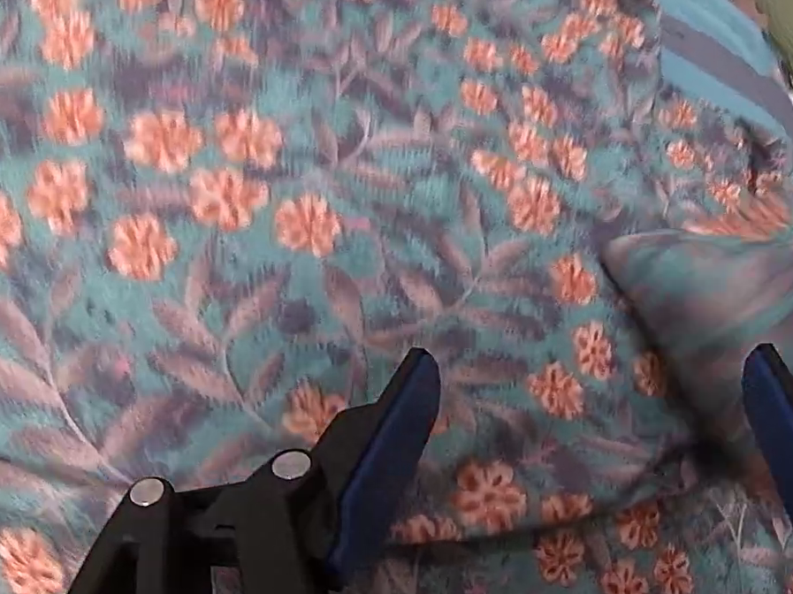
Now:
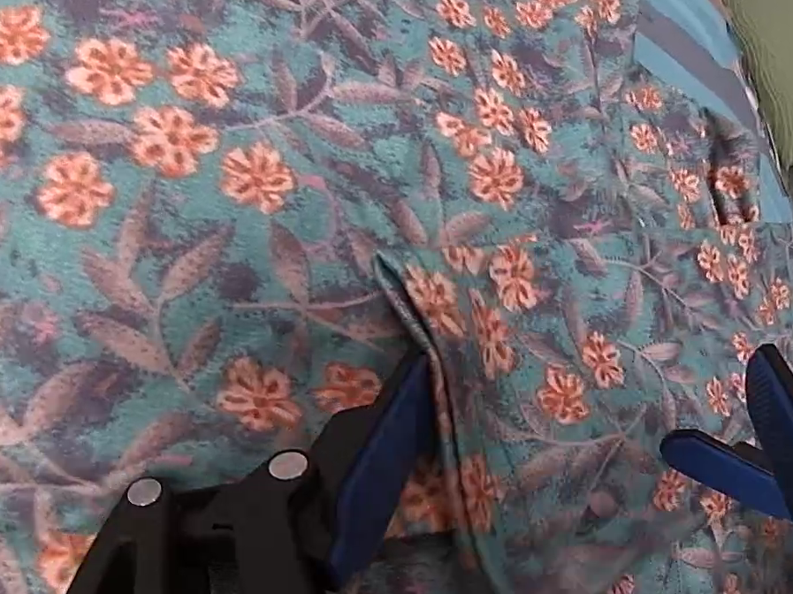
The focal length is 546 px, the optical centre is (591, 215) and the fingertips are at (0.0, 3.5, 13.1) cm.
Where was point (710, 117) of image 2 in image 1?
[745, 126]
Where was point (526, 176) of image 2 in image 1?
[562, 202]
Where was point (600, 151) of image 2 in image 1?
[635, 172]
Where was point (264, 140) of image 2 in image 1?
[311, 191]
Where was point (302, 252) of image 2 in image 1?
[355, 288]
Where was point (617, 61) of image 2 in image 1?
[645, 83]
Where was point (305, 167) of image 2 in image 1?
[351, 212]
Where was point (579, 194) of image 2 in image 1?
[616, 215]
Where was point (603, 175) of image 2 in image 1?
[638, 194]
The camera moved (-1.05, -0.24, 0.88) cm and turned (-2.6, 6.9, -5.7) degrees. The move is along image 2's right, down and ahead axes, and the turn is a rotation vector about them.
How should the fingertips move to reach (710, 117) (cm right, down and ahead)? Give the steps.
In image 1: (745, 126)
Lens distortion: too large to triangulate
Depth ≈ 32.7 cm
Right of the camera ≈ 7.3 cm
Down from the camera ≈ -6.0 cm
Offset = (right, down, depth) - fingertips = (7.3, -6.0, 32.7) - (0.0, 3.5, 13.1) = (7.3, -9.5, 19.6) cm
Would closing now pinch that exact spot? no
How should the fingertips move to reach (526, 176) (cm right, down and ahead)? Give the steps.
In image 1: (562, 202)
Lens distortion: small
Without the rotation = (562, 202) rotated by (2.6, -6.9, 5.7) degrees = (498, 171)
Shift in x = 498 - 526 = -28 px
Pixels from centre = 498 - 591 = -93 px
Depth = (focal length · move right - pixels from centre · move ahead) / shift = (546 · (-1.05) - (-93) · 0.88) / (-28) = (-573.3 - (-81.84)) / (-28) = -491.46 / (-28) = 17.6 cm
Right of the camera = (x - centre x) · depth / focal length = (526 - 591) · 17.6 / 546 = -2.1 cm
Down from the camera = (y - centre y) · depth / focal length = (176 - 215) · 17.6 / 546 = -1.3 cm
Offset = (right, down, depth) - fingertips = (-2.1, -1.3, 17.6) - (0.0, 3.5, 13.1) = (-2.1, -4.8, 4.5) cm
Would closing now pinch that exact spot? no
